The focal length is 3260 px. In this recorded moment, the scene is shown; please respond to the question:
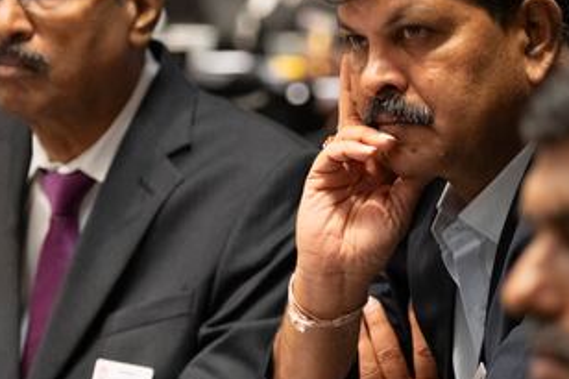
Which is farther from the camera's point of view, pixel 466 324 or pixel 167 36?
pixel 167 36

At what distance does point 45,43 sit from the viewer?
527 cm

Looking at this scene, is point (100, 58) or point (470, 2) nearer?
point (470, 2)

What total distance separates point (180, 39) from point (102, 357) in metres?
9.81

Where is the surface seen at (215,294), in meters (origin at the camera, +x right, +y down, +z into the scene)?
(-0.10, 0.16, 4.94)

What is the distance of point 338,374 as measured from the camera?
4.28m

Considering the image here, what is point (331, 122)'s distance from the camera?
1033 cm

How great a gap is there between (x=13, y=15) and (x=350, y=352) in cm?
117

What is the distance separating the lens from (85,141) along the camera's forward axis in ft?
17.4

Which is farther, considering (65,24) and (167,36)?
(167,36)

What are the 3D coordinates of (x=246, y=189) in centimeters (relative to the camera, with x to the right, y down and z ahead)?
(-6, 0, 509)

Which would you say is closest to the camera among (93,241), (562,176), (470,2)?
(562,176)

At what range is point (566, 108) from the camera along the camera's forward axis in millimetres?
2464

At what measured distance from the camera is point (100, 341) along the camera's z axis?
16.2 ft

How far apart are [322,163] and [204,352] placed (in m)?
0.59

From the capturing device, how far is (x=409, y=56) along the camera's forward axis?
13.5 ft

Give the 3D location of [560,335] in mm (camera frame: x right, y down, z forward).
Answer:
(207, 109, 2439)

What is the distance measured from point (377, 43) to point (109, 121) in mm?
1241

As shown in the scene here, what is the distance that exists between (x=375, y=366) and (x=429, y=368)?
73 mm

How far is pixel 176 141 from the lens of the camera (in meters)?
5.21

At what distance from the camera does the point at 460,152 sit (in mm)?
4154

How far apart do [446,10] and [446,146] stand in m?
0.18

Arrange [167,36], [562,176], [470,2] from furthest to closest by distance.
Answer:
[167,36] > [470,2] > [562,176]
